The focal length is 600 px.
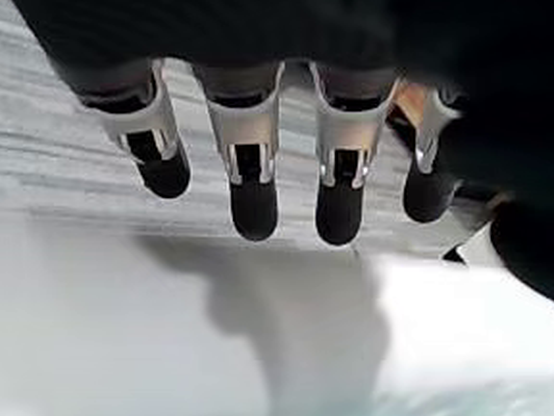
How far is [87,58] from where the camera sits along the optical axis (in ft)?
0.285

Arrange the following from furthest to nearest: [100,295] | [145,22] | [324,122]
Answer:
[324,122] > [100,295] > [145,22]

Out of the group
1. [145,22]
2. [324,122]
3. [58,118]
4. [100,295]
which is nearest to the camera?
[145,22]

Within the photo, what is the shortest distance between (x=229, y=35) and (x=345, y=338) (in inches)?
2.78

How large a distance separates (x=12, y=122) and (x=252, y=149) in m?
0.826

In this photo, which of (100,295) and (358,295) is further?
(358,295)

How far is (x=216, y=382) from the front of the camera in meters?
0.108

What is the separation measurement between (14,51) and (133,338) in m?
0.958

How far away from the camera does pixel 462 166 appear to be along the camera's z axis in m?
0.064

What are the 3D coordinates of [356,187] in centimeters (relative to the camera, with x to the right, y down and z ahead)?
(1.9, -0.5, 14.3)

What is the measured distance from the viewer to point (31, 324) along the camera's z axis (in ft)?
0.316

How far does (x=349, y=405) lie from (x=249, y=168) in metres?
0.056

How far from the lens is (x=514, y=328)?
15.8cm

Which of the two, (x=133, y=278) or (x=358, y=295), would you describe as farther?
(x=358, y=295)

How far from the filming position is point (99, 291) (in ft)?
0.343

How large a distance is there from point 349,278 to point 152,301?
47 mm

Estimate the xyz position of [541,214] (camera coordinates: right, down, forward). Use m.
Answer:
(0.027, 0.001, 0.060)

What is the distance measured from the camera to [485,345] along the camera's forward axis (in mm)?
147

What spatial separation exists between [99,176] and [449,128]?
87.6 cm

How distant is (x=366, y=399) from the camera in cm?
12.6

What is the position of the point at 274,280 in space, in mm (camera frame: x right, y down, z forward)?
(-1, 15, 125)

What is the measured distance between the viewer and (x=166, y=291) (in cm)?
11.1

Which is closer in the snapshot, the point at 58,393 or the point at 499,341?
the point at 58,393
